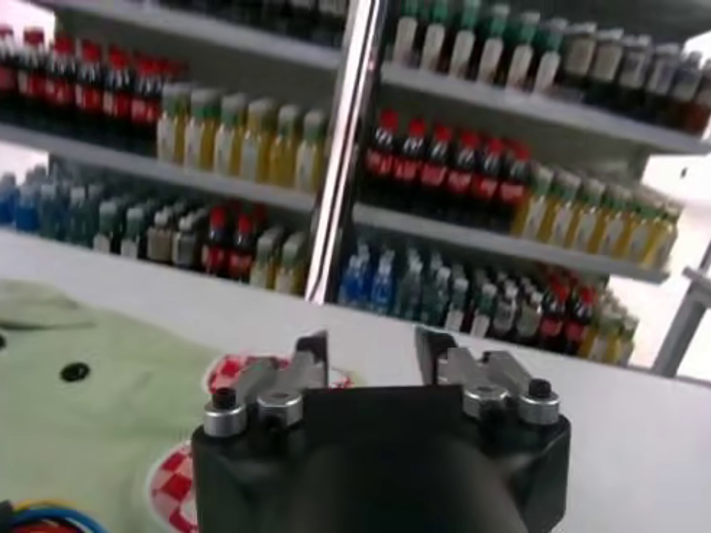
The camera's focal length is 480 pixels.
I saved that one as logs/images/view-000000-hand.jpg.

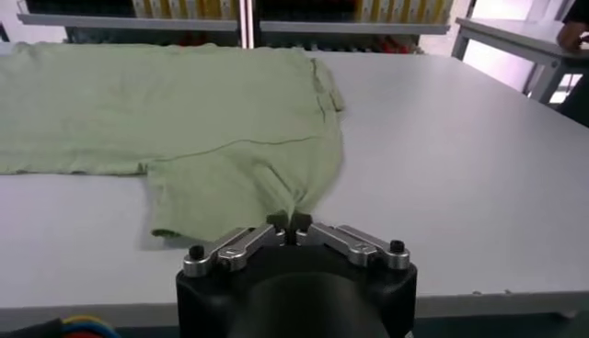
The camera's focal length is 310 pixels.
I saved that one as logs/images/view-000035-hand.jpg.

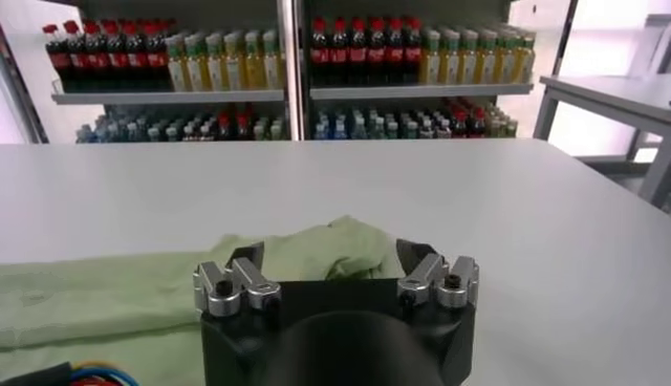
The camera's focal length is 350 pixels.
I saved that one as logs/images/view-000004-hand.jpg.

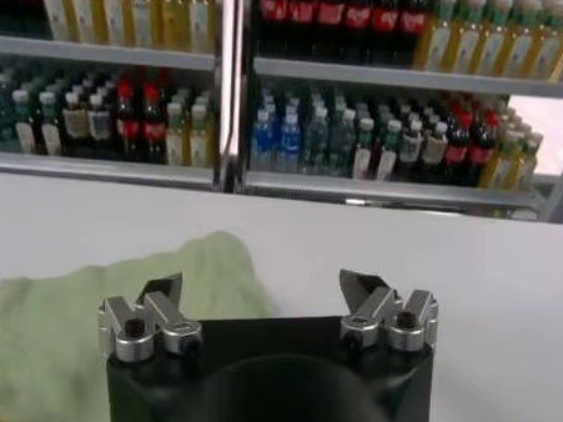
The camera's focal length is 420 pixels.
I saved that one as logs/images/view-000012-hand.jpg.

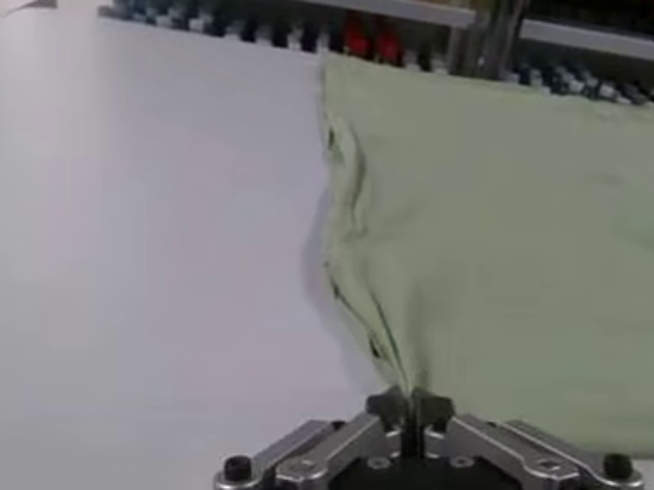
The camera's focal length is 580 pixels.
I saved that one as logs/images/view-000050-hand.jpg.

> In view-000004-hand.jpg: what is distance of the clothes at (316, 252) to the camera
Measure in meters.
0.31 metres, roughly.
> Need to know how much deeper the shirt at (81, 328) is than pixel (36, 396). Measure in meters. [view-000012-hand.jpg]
It's 0.04 metres deeper.
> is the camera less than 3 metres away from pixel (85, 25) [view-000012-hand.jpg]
Yes
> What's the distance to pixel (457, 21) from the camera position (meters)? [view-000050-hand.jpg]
1.31 metres or so.
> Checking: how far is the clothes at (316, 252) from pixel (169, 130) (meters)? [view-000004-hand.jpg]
I get 1.33 metres.
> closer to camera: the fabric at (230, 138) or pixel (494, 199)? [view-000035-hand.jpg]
Should be pixel (494, 199).
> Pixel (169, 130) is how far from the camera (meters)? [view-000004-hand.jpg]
I'd say 1.41 metres.
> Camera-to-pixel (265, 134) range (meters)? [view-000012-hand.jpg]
Around 1.18 metres.
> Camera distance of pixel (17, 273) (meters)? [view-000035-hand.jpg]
It's roughly 0.19 metres from the lens.
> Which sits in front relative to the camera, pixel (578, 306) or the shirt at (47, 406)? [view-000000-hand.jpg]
That would be the shirt at (47, 406).
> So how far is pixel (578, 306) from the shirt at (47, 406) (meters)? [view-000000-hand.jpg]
About 1.29 metres.
